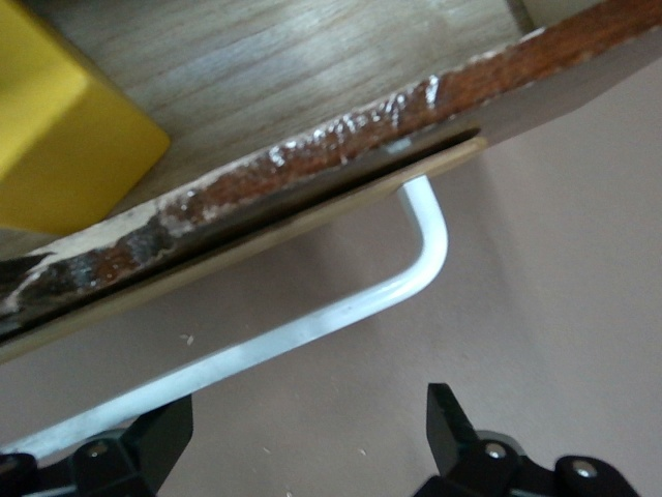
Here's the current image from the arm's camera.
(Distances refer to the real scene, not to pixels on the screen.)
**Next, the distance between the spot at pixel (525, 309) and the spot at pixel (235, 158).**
21 cm.

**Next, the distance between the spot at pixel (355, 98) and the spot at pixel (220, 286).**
15 cm.

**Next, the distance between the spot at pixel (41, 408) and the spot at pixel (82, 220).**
16 cm.

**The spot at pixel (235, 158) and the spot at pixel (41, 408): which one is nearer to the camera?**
The spot at pixel (235, 158).

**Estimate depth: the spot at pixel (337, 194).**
12 cm.

